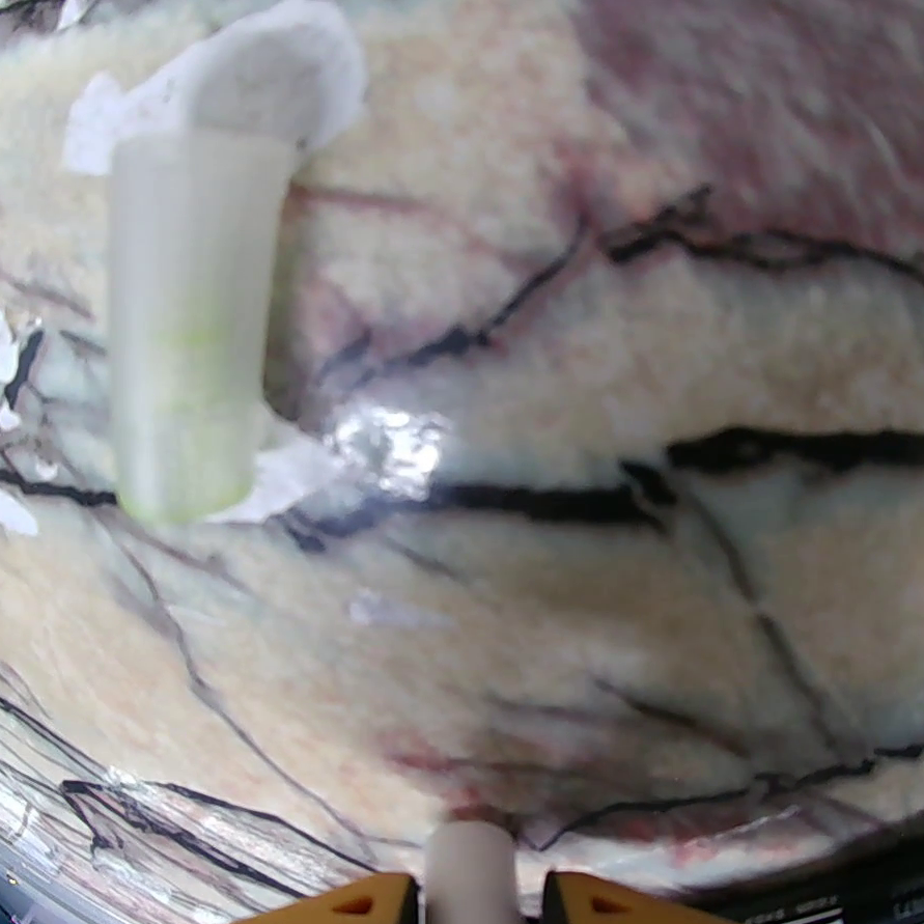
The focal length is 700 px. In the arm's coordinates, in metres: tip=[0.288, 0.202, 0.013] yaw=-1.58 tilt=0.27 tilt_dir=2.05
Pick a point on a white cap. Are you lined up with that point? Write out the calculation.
White cap: at (471, 899)
Spot straight below the gripper: (515, 799)
Gap right in the image ≈ -0.003 m
Gap up in the image ≈ -0.006 m
Image right, in the arm's axes = (cos(yaw), sin(yaw)) = (cos(-1.58), sin(-1.58)) = (-0.009, -1.000)
Image up, in the arm's axes = (-sin(yaw), cos(yaw)) = (1.000, -0.009)
Move = gap right * image right + gap up * image up = -0.003 * (-0.009, -1.000) + (-0.006) * (1.000, -0.009) = (-0.006, 0.003) m
New position = tip + move = (0.288, 0.202) + (-0.006, 0.003) = (0.282, 0.205) m
Distance to move = sqrt((-0.006)^2 + 0.003^2) = 0.007 m
Lined up (within 0.02 m)? 0.007 < 0.02, so yes
